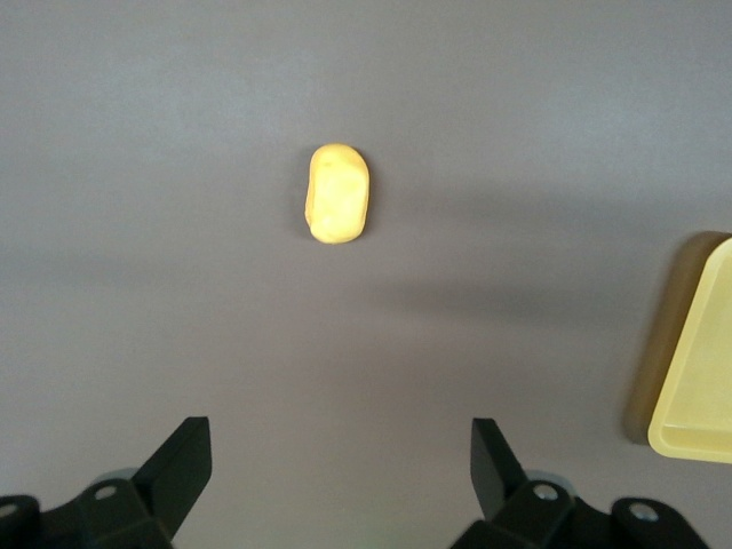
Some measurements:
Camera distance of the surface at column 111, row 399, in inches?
20.0 in
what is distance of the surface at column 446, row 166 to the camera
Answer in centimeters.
43.3 cm
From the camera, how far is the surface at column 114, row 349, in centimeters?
49.0 cm
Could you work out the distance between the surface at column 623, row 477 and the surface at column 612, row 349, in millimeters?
172 mm
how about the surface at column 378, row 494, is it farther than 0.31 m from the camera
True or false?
true
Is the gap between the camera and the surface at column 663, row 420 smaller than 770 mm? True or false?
true
